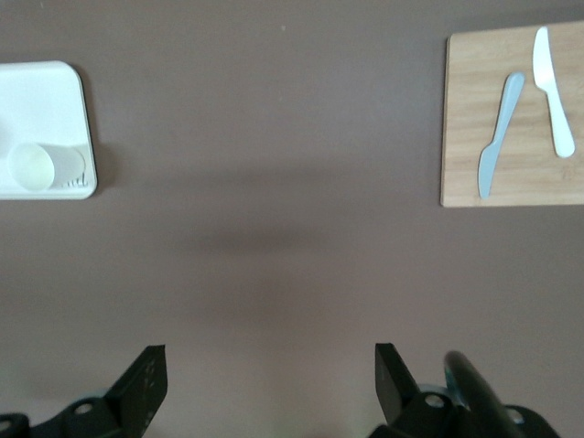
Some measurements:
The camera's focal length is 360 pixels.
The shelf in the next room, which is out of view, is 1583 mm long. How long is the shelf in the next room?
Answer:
The shelf in the next room is 1583 mm long.
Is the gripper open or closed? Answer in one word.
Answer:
Open
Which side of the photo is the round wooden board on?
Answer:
The wooden board is on the right, but it has straight edges and a square corner rather than being round.
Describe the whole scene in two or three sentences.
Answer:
A white tray with a white cup lying on it is at the left edge of a plain brownish-grey surface. At the upper right, two pale knives rest on a light wooden board. Black gripper parts show along the bottom of the photo.
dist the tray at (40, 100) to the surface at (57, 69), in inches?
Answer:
2.4 in.
